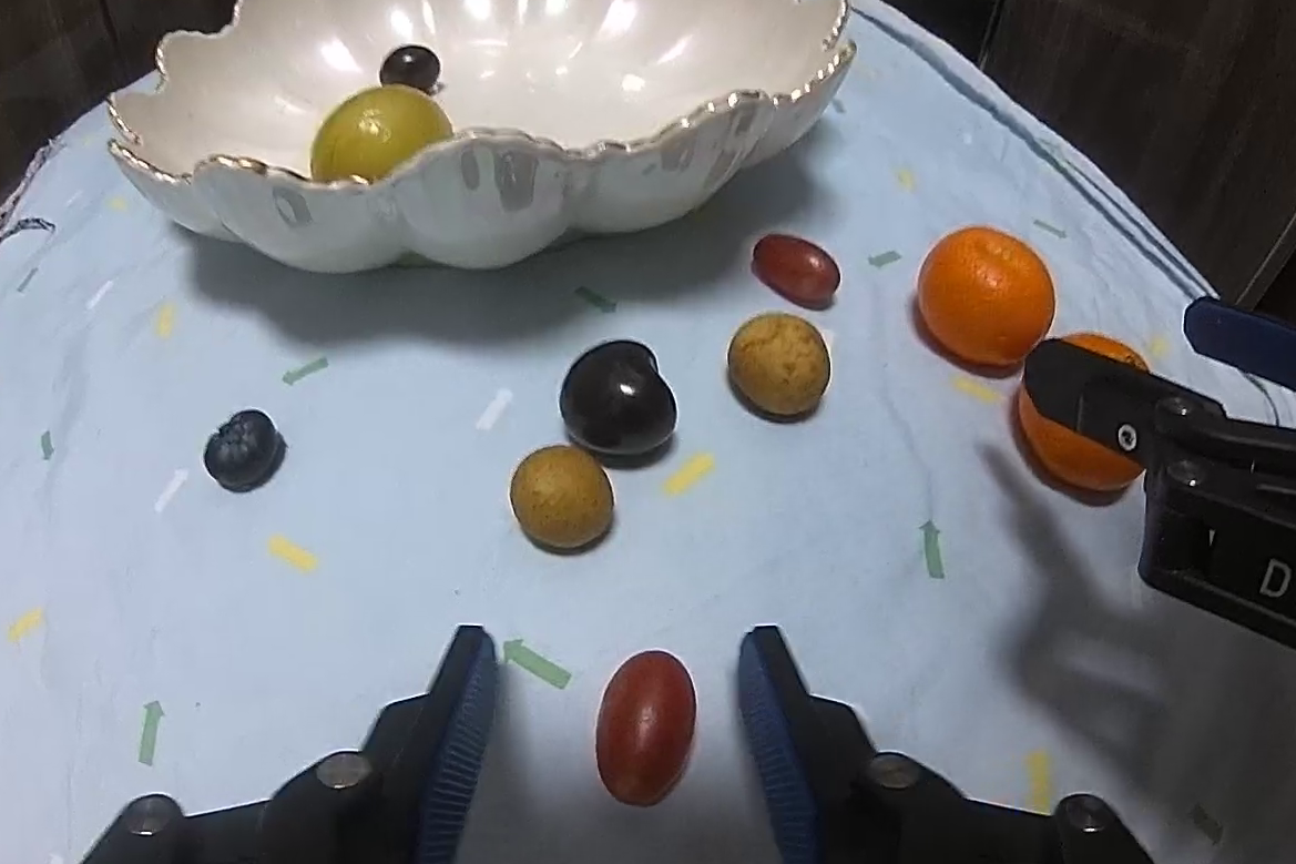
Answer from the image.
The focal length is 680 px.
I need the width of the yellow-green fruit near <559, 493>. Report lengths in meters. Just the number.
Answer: 0.022
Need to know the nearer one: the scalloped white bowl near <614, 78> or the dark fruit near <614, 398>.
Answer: dark fruit
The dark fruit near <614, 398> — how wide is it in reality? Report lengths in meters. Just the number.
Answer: 0.025
